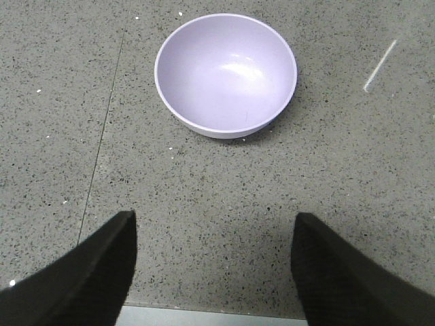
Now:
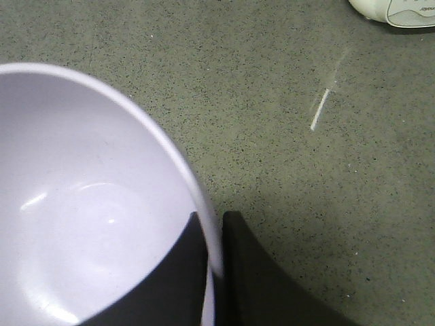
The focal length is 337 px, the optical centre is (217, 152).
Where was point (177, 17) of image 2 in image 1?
out of view
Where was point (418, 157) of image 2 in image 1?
out of view
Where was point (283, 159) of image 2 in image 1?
[354, 101]
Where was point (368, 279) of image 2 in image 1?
out of view
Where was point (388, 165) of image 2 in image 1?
out of view
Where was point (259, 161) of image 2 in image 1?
[326, 101]
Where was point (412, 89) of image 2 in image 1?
out of view
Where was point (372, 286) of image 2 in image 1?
out of view
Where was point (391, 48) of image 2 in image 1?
out of view
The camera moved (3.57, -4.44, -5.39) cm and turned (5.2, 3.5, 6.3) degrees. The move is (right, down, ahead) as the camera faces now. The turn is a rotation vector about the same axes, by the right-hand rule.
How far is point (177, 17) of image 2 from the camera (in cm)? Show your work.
Match in image 1: out of view, so can't triangulate
Depth by eye ≈ 55.6 cm
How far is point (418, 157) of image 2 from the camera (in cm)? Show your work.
Match in image 1: out of view, so can't triangulate
Depth by eye ≈ 43.9 cm
